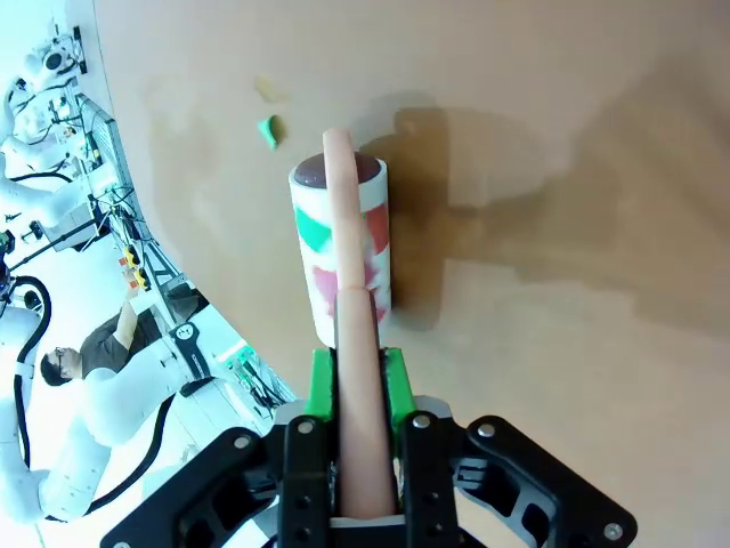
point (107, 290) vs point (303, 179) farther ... point (107, 290)
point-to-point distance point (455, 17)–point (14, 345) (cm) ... 98.6
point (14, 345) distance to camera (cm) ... 65.6
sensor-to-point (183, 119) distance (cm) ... 37.7
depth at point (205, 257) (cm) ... 51.4
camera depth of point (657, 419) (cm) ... 14.2
